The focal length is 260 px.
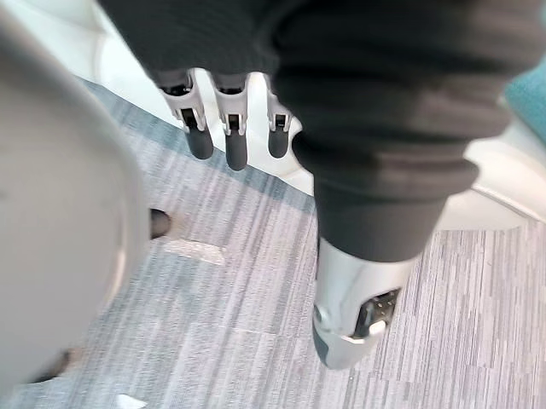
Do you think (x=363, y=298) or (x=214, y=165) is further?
(x=214, y=165)

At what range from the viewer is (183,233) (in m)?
0.571

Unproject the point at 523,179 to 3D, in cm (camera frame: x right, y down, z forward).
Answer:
(37.3, -4.7, 39.6)

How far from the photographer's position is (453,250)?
116.5cm

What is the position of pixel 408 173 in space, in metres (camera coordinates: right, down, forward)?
(0.026, -0.007, 0.052)

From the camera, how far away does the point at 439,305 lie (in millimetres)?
1068

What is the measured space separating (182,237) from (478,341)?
1.451 meters

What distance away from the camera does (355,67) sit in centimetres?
4.9

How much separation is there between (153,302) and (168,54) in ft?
1.850

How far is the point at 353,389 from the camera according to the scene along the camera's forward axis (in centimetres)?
77.3

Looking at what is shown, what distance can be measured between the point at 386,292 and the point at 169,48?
8.6cm

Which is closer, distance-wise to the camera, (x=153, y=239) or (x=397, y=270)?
(x=397, y=270)

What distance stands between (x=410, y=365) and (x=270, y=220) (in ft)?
2.534

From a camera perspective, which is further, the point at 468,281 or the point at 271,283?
the point at 468,281

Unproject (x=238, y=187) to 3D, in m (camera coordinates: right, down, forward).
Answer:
(-0.104, -0.059, 0.646)

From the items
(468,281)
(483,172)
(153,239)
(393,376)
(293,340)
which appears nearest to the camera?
(483,172)

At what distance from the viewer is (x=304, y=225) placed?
732 millimetres

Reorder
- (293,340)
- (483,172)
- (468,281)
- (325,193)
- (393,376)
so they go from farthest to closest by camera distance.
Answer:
(468,281) → (393,376) → (293,340) → (483,172) → (325,193)

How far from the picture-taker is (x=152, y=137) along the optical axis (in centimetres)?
56.2

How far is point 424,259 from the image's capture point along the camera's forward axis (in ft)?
3.391

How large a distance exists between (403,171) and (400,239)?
1.8cm

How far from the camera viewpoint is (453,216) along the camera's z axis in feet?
1.707

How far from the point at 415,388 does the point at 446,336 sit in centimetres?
27.2
